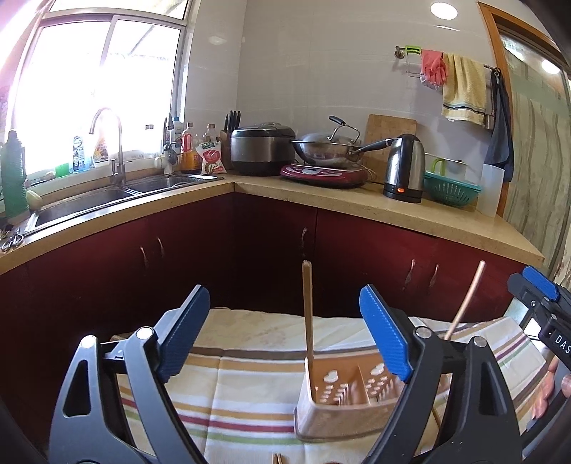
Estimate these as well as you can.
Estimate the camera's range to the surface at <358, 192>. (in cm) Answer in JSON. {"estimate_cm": 72.5}
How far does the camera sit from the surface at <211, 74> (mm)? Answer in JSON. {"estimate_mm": 1127}
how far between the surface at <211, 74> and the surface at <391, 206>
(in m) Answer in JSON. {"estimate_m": 1.363}
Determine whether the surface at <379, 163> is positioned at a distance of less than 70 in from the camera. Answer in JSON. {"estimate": true}
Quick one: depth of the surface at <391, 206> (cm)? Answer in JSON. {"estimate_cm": 57.6}
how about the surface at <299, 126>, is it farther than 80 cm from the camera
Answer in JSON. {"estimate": true}
